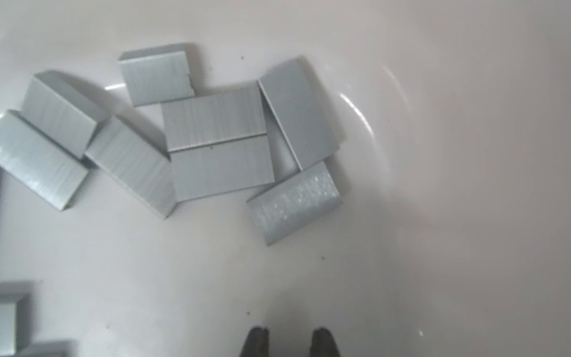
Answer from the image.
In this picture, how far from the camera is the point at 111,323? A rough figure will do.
0.10m
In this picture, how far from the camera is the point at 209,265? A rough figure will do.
0.10m
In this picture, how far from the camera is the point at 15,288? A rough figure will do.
0.10m
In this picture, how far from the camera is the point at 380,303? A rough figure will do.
0.10m
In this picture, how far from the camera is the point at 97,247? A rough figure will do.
0.10m
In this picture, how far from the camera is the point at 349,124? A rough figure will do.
0.10m
